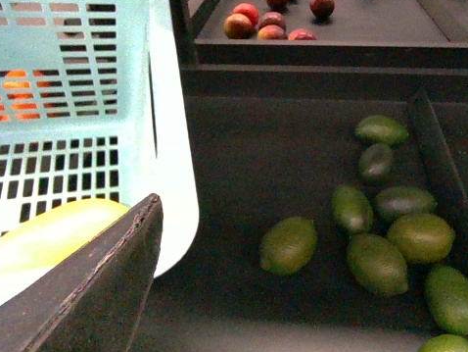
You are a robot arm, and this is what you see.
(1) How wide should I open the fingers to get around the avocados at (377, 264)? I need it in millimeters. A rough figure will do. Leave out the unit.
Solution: 67
